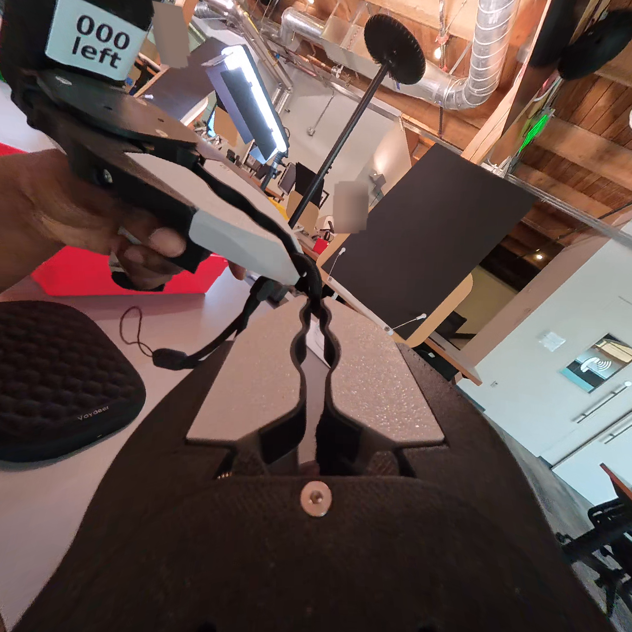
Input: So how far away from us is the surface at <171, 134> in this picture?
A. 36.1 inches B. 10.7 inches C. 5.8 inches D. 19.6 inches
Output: C
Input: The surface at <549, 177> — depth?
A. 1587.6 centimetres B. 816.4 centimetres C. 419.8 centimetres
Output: C
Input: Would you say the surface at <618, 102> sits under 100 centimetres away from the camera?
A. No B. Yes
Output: A
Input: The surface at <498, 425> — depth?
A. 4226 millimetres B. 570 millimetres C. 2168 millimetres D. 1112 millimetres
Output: A
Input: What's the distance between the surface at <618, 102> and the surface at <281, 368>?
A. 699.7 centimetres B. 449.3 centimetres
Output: B
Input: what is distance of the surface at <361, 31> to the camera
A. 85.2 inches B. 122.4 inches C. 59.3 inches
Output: B
